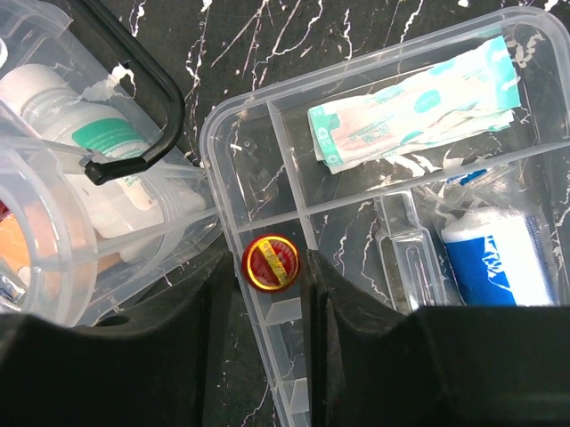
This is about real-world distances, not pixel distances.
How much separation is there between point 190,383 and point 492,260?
12.3 cm

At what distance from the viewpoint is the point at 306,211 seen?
0.180 m

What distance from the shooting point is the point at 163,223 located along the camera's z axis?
12.5 centimetres

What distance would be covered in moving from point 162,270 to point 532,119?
19.6 centimetres

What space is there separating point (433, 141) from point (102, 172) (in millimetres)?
138

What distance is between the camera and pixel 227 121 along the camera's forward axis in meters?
0.180

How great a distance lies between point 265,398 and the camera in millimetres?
196

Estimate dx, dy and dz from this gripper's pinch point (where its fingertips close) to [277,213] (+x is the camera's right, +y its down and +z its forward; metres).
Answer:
(0.004, -0.018, 0.033)

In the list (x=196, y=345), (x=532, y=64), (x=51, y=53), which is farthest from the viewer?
(x=51, y=53)

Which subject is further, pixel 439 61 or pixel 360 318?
pixel 439 61

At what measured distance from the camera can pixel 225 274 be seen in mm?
153

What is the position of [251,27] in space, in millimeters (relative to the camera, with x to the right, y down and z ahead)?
(-17, -94, 173)

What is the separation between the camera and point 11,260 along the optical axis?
154 mm

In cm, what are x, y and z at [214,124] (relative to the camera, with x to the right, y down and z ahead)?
(-3.4, -4.4, 16.8)

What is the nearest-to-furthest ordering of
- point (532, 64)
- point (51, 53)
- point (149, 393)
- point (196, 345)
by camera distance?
point (149, 393), point (196, 345), point (532, 64), point (51, 53)

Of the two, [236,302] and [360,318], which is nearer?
[360,318]

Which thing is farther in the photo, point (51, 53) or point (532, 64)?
point (51, 53)

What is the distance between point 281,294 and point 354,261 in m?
0.042

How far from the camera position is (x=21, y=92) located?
0.499 ft

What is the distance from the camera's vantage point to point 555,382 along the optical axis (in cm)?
3.0

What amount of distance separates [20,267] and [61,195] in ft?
0.382

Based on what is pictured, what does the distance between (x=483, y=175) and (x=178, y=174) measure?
0.470 feet

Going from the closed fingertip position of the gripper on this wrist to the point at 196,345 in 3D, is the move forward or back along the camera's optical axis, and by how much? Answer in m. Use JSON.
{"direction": "back", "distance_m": 0.042}

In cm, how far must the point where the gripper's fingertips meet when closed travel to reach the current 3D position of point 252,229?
3.8

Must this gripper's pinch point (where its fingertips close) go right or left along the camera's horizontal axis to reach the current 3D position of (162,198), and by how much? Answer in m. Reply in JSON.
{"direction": "left", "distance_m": 0.037}

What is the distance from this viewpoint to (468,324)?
39 millimetres

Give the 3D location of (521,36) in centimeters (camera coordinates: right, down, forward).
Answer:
(10.8, -8.3, 15.8)
